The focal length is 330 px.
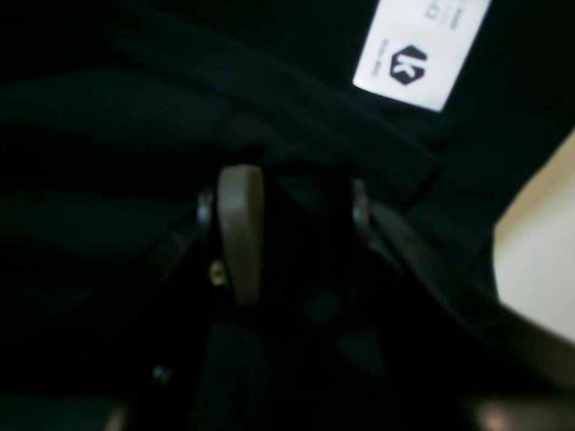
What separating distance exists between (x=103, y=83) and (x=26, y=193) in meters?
0.048

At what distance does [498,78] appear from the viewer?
0.111 m

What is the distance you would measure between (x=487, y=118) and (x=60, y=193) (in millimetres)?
154

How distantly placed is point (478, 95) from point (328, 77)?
0.173 ft

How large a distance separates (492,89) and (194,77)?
103mm

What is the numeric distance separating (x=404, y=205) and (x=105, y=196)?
10.7cm

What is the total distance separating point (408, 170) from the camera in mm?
114

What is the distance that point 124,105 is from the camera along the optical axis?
0.112 m

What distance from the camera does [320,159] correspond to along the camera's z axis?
0.379ft

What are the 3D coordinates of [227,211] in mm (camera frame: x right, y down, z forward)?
(-16, -1, 90)

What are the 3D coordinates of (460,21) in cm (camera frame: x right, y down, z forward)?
(6.1, -6.8, 11.3)

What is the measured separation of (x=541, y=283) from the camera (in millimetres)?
134

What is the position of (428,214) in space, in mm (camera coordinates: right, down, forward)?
(51, -1, 117)

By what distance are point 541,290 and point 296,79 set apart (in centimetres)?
13.1

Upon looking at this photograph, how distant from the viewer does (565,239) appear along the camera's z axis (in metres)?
0.132

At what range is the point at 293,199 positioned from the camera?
0.379 feet

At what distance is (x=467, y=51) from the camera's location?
0.111 m

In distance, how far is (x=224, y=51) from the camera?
0.357 ft
